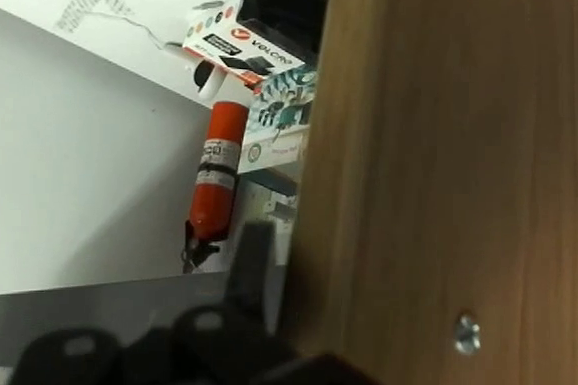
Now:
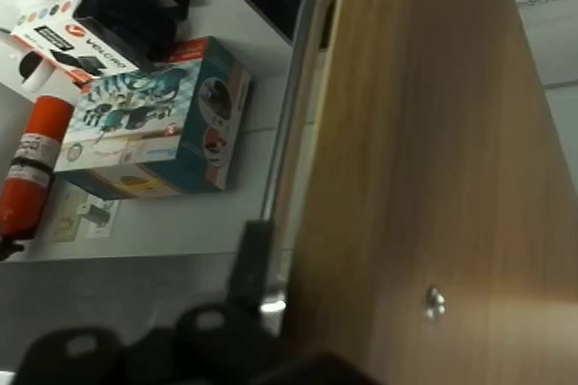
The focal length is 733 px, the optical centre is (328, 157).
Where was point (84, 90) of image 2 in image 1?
[256, 91]
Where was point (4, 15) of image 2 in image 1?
[175, 29]
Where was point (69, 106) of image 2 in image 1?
[244, 108]
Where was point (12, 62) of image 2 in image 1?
[187, 73]
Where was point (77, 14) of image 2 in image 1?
[240, 18]
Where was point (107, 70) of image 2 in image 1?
[275, 68]
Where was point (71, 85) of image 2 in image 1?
[243, 88]
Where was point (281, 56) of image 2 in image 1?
hidden
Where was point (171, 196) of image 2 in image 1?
hidden
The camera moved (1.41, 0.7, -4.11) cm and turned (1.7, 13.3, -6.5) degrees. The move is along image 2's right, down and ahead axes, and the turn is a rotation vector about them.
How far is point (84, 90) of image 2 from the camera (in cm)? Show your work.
Same point in image 1: (256, 91)
Lens distortion: small
Without the rotation = (256, 91) rotated by (-1.7, -13.3, 6.5) degrees = (85, 92)
Parallax in y = 92 - 90 = 2 px, too small to triangulate
Estimated depth ~ 143.7 cm
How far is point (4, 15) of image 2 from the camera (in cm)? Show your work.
Same point in image 1: (175, 29)
Lens distortion: small
Without the rotation = (175, 29) rotated by (-1.7, -13.3, 6.5) degrees = (3, 14)
Parallax in x = 3 - 4 = -1 px, too small to triangulate
Estimated depth ~ 132.0 cm
